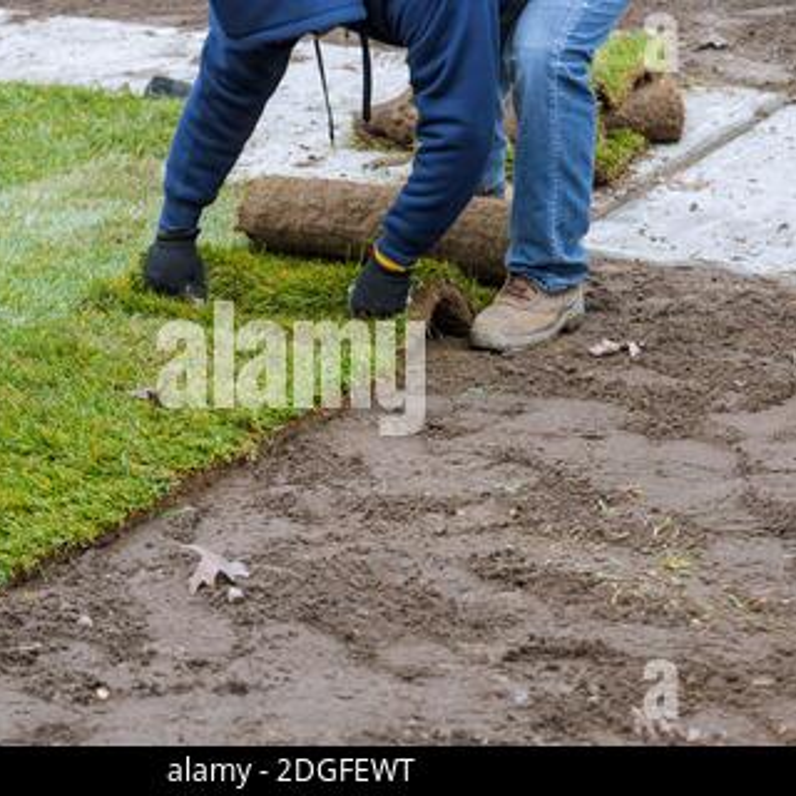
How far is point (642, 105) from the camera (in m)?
13.876
